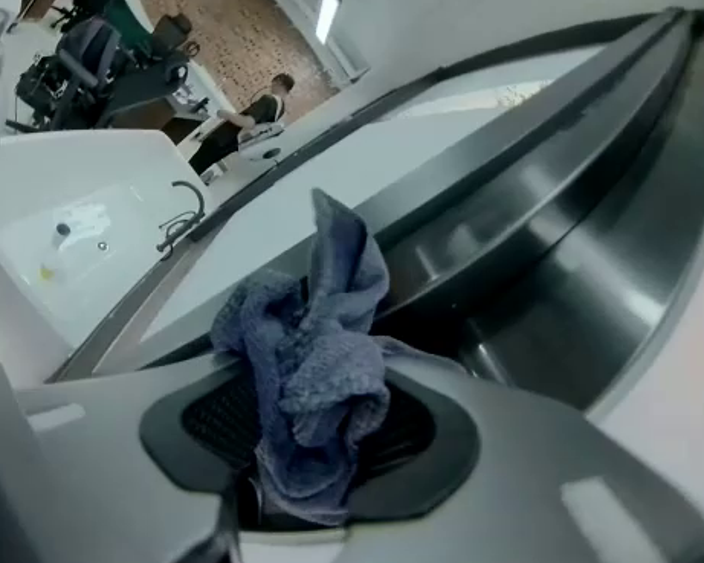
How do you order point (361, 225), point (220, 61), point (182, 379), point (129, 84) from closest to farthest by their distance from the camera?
point (182, 379), point (361, 225), point (129, 84), point (220, 61)

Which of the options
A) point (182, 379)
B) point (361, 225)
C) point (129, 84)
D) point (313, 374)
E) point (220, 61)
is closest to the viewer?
point (182, 379)

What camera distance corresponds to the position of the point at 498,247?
118 millimetres

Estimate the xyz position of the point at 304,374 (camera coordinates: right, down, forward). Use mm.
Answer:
(-17, 35, 84)

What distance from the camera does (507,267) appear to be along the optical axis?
4.81 inches

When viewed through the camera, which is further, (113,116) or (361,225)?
(113,116)

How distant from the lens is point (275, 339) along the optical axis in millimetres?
89

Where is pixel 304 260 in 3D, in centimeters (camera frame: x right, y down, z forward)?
(-3.6, -1.6, 17.2)

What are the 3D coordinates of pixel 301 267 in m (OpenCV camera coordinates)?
(-0.037, -0.010, 0.166)

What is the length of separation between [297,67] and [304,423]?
14.617 feet

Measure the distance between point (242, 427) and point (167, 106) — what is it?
196.0cm

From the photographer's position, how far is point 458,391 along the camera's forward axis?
76 mm

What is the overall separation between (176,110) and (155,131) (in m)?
0.26

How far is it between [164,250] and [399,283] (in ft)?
3.76

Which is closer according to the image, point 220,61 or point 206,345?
point 206,345

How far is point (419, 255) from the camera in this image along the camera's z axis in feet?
0.45

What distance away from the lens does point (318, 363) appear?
0.279ft

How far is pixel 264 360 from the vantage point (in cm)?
8.6

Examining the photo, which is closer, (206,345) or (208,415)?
(208,415)

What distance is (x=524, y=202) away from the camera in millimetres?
124

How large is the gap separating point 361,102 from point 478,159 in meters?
3.01

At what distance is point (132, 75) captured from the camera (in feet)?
2.00

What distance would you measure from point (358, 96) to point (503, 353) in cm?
318.6
